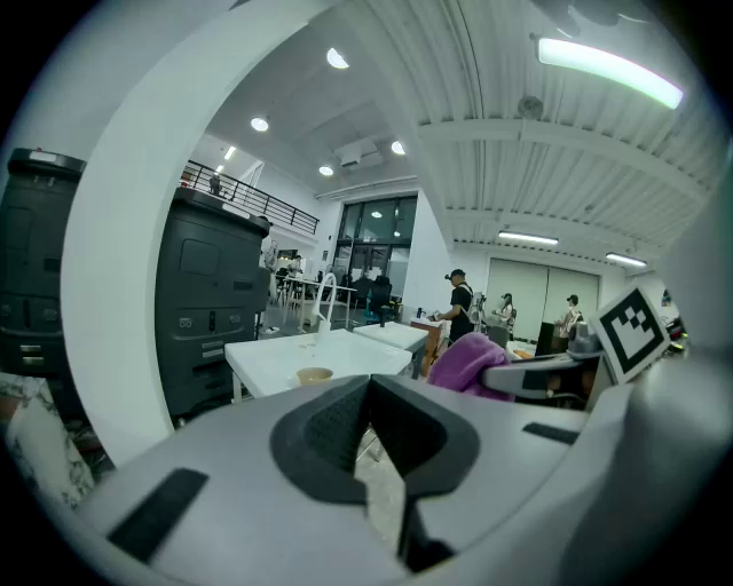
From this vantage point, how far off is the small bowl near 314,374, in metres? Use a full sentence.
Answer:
From where the picture was taken, the small bowl near 314,374 is about 0.477 metres away.
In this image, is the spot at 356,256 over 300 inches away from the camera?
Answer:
no
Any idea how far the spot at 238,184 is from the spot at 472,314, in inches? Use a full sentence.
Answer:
The distance from the spot at 238,184 to the spot at 472,314 is 232.3 inches.
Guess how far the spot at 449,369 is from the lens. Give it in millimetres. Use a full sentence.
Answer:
Looking through the camera, the spot at 449,369 is about 188 millimetres away.
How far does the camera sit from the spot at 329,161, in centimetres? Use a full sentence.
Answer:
The z-distance from the camera to the spot at 329,161 is 445.3 centimetres.
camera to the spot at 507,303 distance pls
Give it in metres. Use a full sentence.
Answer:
The camera is separated from the spot at 507,303 by 3.411 metres.
